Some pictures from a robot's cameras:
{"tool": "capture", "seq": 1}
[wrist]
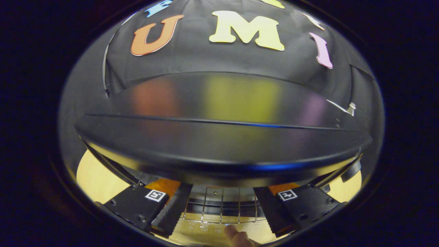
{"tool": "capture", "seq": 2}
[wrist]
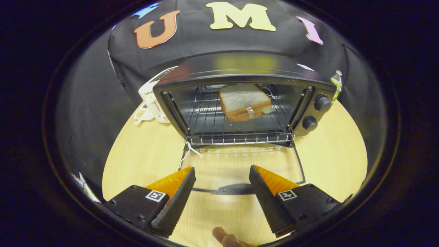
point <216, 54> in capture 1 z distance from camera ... 371mm.
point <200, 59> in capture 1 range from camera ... 379mm.
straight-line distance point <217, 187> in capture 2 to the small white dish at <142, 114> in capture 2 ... 429mm.
